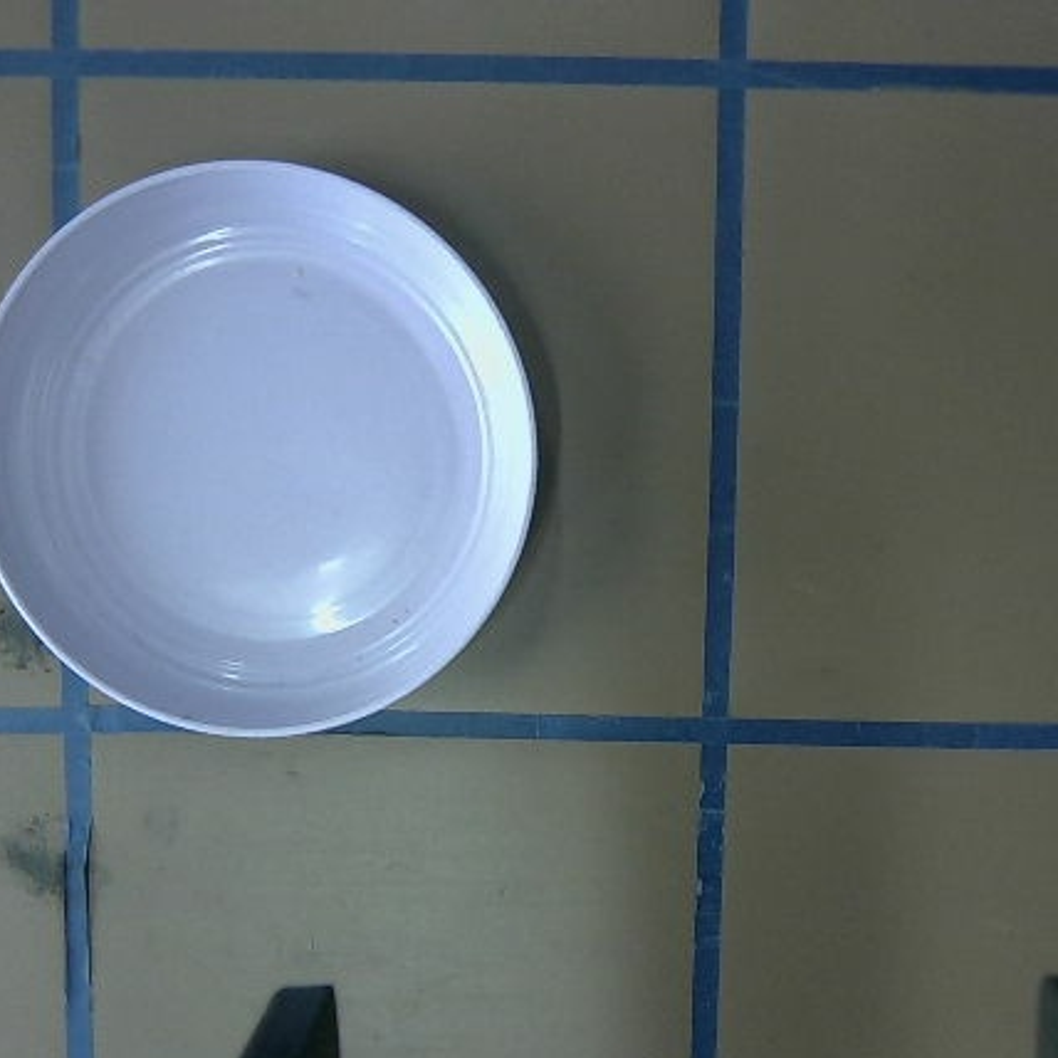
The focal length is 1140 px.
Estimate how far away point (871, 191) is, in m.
0.415
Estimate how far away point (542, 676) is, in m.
0.429
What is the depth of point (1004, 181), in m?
0.415
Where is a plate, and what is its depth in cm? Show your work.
Location: (250, 414)
Edge pixels: (250, 161), (250, 732)
Size in pixels = 732 - 161 = 571 px
Physical size ≈ 19.8 cm
Distance from the camera = focal length · physical size / size in pixels = 1140 · 19.8 / 571 = 39.5 cm
